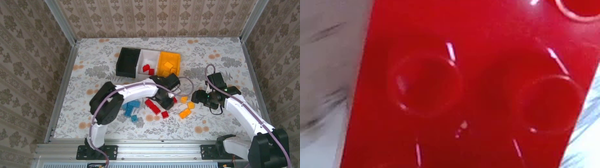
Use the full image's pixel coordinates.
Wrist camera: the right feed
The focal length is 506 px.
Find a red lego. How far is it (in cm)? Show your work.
Pixel: (493, 57)
Edges: (358, 77), (574, 125)
Span in pixels = √((574 − 358)² + (125 − 77)²) = 221 px
Real span ≈ 2.9 cm
Depth = focal length × real span / span in pixels = 506 × 2.9 / 221 = 6.6 cm
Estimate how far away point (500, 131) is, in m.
0.068
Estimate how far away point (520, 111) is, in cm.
6.5
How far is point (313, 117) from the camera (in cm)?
11.1
